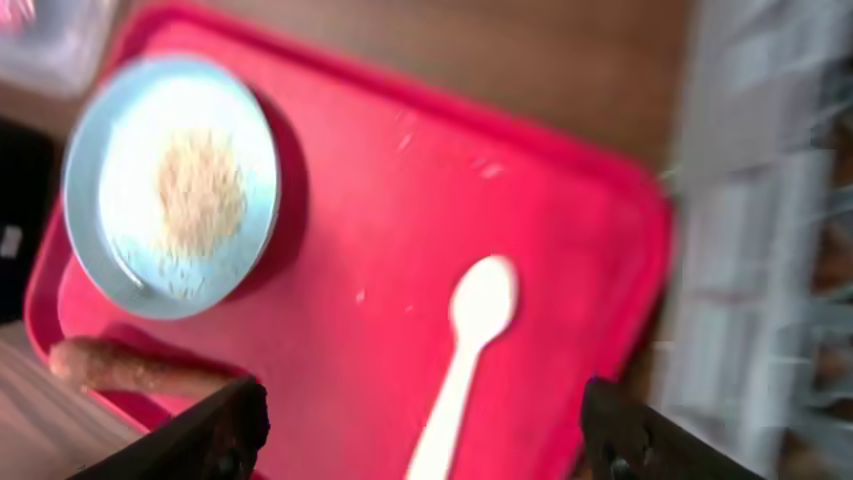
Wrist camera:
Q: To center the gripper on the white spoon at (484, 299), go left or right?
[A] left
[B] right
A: [B]
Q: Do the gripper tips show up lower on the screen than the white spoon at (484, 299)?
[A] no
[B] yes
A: [B]
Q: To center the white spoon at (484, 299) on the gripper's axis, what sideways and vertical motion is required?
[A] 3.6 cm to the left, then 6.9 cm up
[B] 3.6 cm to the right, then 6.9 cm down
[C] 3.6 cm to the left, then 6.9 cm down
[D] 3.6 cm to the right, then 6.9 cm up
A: [B]
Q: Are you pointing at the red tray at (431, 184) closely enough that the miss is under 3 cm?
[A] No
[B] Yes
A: [B]
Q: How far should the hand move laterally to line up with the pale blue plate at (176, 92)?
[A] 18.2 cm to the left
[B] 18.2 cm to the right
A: [A]
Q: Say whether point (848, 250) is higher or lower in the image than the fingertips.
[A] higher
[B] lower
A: [A]
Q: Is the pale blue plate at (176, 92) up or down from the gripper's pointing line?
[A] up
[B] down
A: [A]
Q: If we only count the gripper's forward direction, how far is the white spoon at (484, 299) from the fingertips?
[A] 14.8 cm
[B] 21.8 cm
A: [A]
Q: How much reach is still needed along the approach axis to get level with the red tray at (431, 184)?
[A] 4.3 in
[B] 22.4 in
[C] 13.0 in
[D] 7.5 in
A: [D]
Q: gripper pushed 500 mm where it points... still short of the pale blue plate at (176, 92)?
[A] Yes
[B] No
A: [B]
